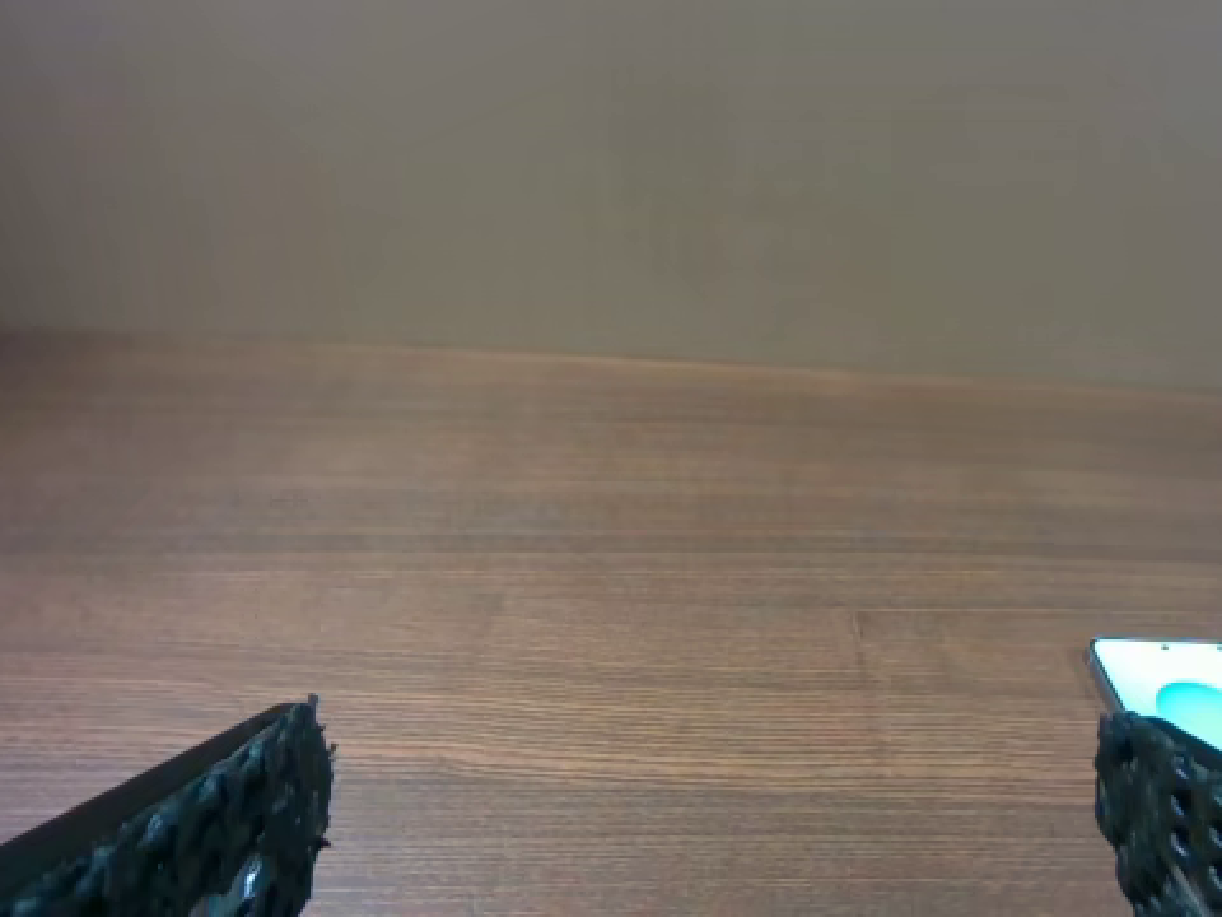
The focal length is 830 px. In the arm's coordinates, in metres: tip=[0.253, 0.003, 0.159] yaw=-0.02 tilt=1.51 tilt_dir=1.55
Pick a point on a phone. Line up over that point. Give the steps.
Phone: at (1190, 683)
Where the gripper would land: below the picture
Error right in the picture ~ 0.207 m
Error up in the picture ~ 0.191 m
Picture right, in the arm's axes = (cos(yaw), sin(yaw)) = (cos(-0.02), sin(-0.02)) = (1.000, -0.020)
Picture up, in the arm's axes = (-sin(yaw), cos(yaw)) = (0.020, 1.000)
Move = error right * picture right + error up * picture up = 0.207 * (1.000, -0.020) + 0.191 * (0.020, 1.000) = (0.211, 0.187) m
Target = tip + move = (0.253, 0.003) + (0.211, 0.187) = (0.464, 0.190) m
Distance to move = sqrt(0.211**2 + 0.187**2) = 0.282 m
Lined up already (within 0.02 m)? 0.282 >= 0.02, so no
